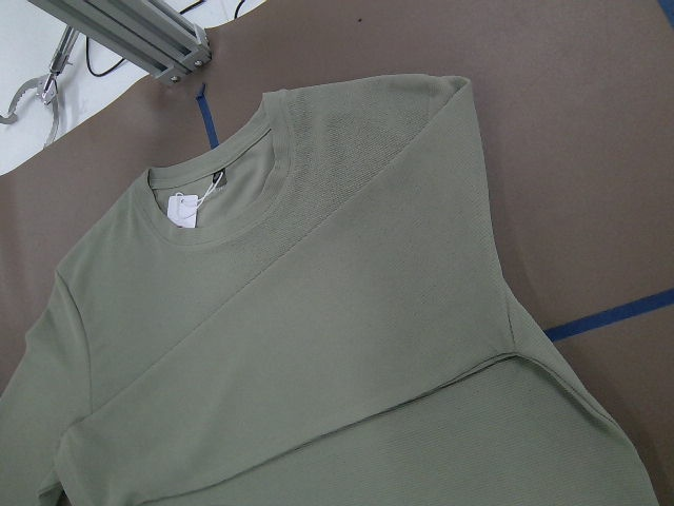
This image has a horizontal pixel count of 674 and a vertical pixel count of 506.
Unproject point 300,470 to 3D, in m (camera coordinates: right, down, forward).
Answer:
(-0.033, 0.193, 0.428)

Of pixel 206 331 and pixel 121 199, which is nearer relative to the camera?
pixel 206 331

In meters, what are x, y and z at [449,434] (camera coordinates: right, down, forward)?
(0.086, 0.142, 0.377)

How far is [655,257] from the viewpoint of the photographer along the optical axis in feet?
1.122

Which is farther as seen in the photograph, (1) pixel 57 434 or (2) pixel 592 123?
(1) pixel 57 434

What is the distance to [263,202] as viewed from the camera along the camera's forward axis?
0.475 metres

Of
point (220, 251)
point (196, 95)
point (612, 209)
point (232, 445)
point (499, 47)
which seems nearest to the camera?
point (612, 209)

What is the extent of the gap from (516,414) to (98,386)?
0.433m

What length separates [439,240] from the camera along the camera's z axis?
1.311 ft

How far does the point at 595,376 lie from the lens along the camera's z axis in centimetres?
34.8

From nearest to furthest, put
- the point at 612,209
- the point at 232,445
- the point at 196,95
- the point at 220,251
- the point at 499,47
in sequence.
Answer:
the point at 612,209 → the point at 499,47 → the point at 232,445 → the point at 220,251 → the point at 196,95

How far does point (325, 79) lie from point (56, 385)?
457 millimetres

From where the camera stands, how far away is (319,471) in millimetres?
421

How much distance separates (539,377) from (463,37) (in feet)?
0.931

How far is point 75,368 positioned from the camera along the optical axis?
1.807 feet

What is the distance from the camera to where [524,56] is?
39.3cm

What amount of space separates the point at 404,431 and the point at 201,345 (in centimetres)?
21.6

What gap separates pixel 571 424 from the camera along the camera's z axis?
34.8cm

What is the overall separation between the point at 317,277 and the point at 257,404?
0.130 metres

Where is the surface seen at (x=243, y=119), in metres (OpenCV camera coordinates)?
(-0.096, -0.134, 0.495)

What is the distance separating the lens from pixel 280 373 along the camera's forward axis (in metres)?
0.445

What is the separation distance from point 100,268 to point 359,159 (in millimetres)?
326

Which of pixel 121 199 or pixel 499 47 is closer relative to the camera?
pixel 499 47
